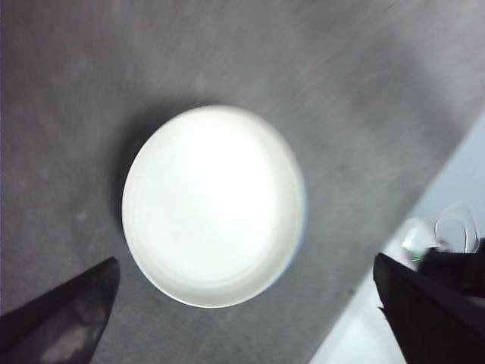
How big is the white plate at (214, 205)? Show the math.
Real size ≈ 20.5 cm
Edges: (146, 275), (282, 138)
Apparent size = √((282 - 146)² + (275 - 138)²) = 193 px
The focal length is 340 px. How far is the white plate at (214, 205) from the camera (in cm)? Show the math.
Distance = focal length × real size / apparent size = 340 × 20.5 / 193 = 36.1 cm
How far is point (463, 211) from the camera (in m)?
0.540
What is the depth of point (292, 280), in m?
0.415
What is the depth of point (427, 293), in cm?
9.1
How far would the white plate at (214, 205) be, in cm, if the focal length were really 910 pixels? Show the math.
Distance = focal length × real size / apparent size = 910 × 20.5 / 193 = 96.7 cm
